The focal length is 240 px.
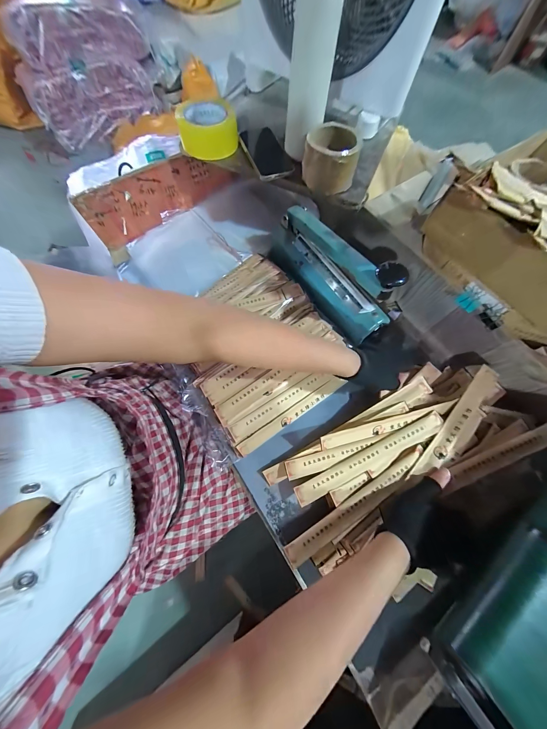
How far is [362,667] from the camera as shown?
1.081 ft

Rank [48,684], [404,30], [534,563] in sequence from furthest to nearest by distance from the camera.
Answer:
[404,30]
[534,563]
[48,684]

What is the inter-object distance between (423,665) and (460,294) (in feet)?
1.746

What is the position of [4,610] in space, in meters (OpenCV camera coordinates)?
(-0.145, 0.132, 0.131)

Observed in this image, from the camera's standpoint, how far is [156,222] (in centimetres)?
59.1

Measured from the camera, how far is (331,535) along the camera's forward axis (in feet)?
1.183

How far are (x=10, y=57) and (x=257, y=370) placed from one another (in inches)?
87.44

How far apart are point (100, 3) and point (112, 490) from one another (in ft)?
6.786

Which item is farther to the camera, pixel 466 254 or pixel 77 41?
pixel 77 41

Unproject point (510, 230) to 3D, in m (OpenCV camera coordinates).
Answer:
(0.319, -0.181, 0.328)

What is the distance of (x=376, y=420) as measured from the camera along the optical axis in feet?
1.292

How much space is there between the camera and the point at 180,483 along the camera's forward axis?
0.412 meters

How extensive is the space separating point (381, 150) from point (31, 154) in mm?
2063

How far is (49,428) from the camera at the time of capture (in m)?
0.193

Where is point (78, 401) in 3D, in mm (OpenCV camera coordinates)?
(-189, 36, 235)

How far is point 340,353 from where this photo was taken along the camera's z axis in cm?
33.2

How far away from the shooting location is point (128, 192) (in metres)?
0.503

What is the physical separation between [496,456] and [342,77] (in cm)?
74.6

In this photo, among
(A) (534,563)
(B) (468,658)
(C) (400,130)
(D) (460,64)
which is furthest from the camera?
(D) (460,64)

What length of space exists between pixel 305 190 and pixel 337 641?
26.13 inches

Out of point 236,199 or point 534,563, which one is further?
point 236,199

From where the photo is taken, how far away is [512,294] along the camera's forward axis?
37.4cm

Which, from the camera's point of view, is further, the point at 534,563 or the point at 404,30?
the point at 404,30
